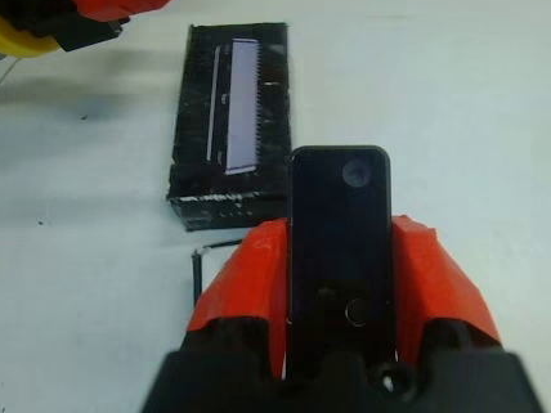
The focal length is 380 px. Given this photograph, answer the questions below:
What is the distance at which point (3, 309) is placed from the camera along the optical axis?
0.186 m

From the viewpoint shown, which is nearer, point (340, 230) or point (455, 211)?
point (340, 230)

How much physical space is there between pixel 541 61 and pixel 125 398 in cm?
28.0

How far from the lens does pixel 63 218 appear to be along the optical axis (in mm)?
210

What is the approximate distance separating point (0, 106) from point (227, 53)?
143 millimetres

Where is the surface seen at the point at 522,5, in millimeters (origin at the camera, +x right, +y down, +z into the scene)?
(161, -132, 248)

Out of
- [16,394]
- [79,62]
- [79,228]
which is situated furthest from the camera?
[79,62]

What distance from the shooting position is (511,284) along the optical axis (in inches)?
6.03

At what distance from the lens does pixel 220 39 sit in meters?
0.228

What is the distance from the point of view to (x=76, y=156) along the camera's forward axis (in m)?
0.233

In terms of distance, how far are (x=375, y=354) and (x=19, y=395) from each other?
0.495 ft

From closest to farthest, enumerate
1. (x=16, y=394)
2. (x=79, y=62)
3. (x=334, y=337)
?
1. (x=334, y=337)
2. (x=16, y=394)
3. (x=79, y=62)

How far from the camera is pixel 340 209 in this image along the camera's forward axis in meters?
0.109

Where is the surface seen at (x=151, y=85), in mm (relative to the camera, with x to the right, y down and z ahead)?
(-72, -70, 255)

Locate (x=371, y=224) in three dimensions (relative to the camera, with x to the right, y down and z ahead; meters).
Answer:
(0.027, 0.005, 0.106)

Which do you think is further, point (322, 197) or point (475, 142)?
point (475, 142)

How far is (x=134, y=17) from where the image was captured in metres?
0.296

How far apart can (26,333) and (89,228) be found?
5.4 cm

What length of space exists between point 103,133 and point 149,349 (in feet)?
0.428

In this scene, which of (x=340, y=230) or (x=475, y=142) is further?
(x=475, y=142)

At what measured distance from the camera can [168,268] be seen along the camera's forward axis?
7.31 inches

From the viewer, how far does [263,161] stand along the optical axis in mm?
179

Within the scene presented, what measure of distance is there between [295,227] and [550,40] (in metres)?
0.228
